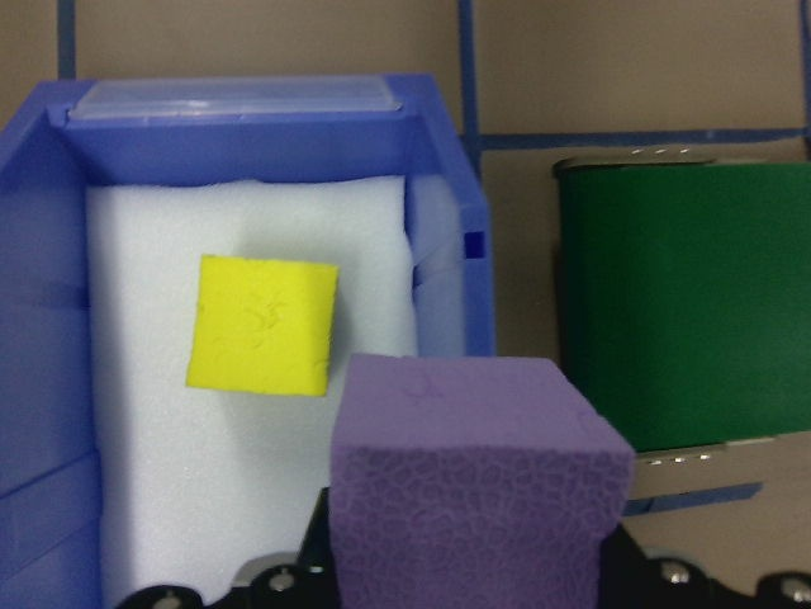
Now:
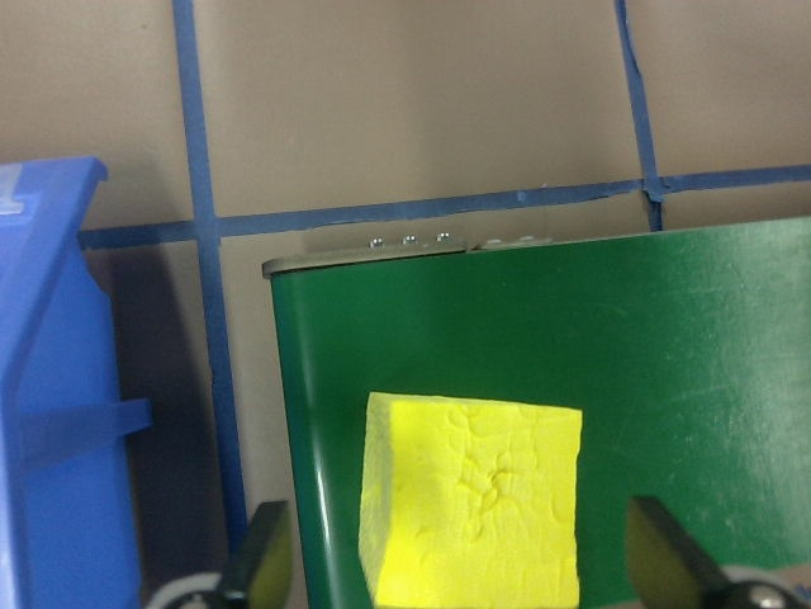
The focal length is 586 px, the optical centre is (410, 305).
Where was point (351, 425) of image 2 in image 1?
[616, 284]
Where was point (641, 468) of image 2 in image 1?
out of view
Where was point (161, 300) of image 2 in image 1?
hidden
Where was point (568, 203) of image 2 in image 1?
[746, 143]
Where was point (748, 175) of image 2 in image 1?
out of view
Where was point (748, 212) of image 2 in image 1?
out of view
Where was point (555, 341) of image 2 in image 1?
[762, 236]
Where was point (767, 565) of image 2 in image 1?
out of view
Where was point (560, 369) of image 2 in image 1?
[764, 257]
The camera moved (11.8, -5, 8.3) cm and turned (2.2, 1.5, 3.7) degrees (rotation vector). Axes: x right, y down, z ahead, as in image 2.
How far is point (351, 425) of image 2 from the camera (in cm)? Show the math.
Match in image 1: (616, 284)
Lens distortion: small
Corrected for the turn = (616, 284) rotated by (-2.2, -1.5, -3.7) degrees = (598, 294)
Parallax in x = 598 - 351 = 247 px
Pixels from centre = 598 - 410 = 188 px
Depth = (focal length · move right - pixels from centre · move ahead) / parallax = (586 · 11.8 - 188 · 8.3) / 247 = (6914.8 - 1560.4) / 247 = 5354.4 / 247 = 21.7 cm
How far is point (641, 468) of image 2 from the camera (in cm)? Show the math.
Match in image 1: out of view, so can't triangulate
Depth by eye ≈ 23.3 cm
